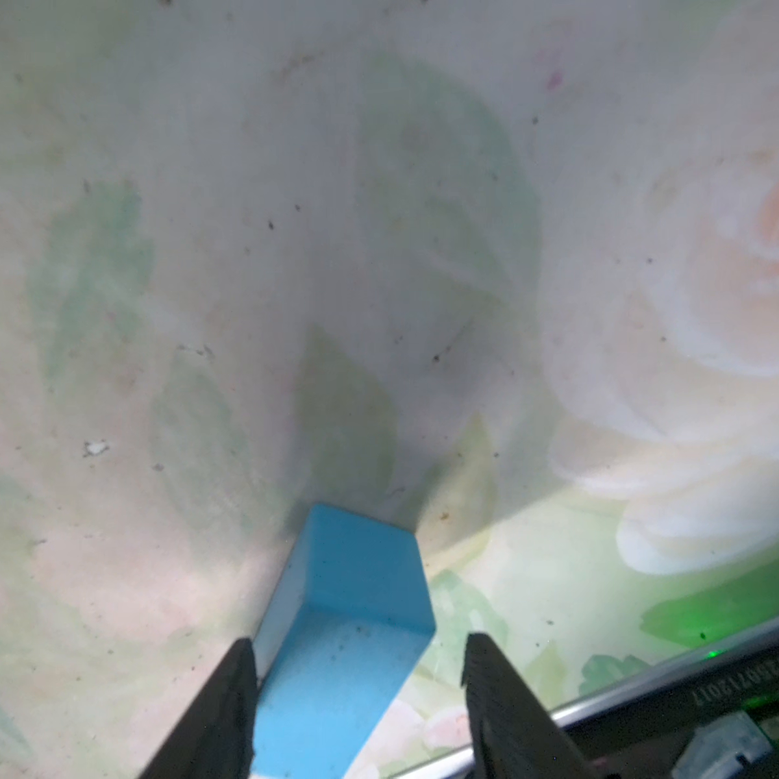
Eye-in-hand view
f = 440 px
| Image vertical correction to aim the fingers at the tilted light-blue block seen at column 344, row 641 | Up |
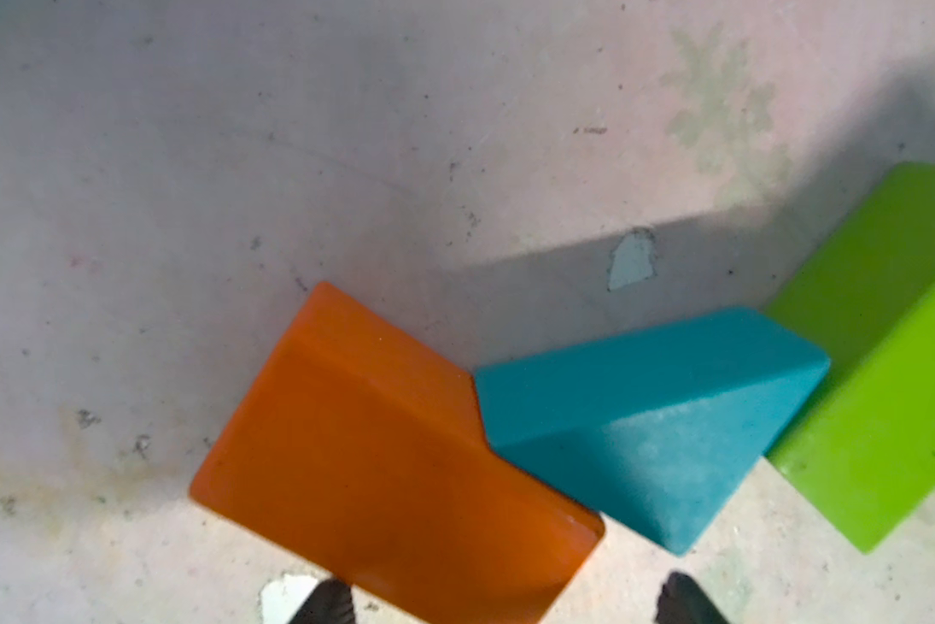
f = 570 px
| Image vertical correction to aim the fingers at the teal triangle seen at column 642, row 419 | Up |
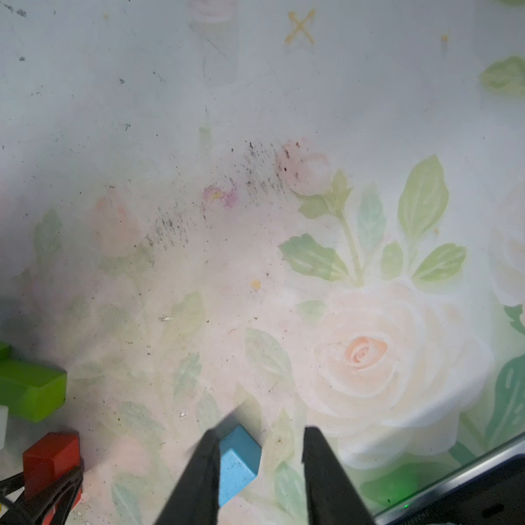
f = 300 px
| Image vertical correction to aim the fingers at the light-blue brick seen at column 239, row 458 | Down |
